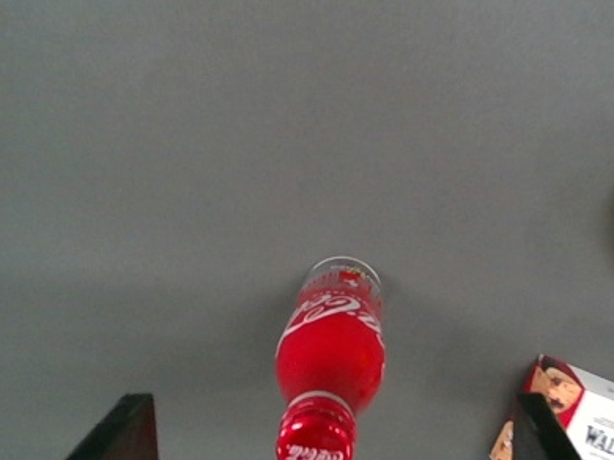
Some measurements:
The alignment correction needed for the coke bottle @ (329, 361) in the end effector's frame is 0.7 cm to the left and 3.3 cm down.
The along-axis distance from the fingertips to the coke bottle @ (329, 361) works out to 10.7 cm.
